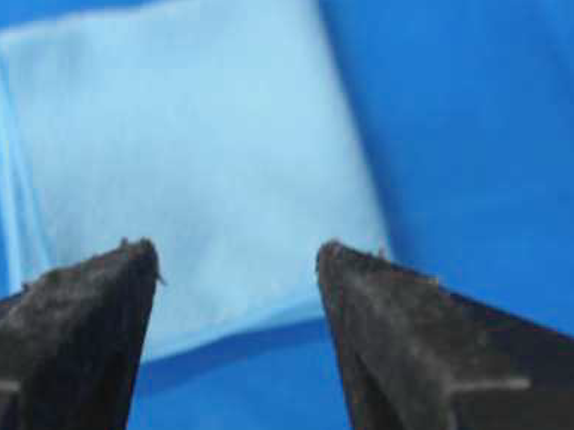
the spot at pixel (485, 111) distance from viewpoint: 41 cm.
camera range to the spot at pixel (143, 21): 42 cm.
the spot at pixel (154, 197) z-depth: 38 cm.
distance from camera to the spot at pixel (233, 397): 36 cm.
the spot at pixel (509, 106) distance to camera: 42 cm.
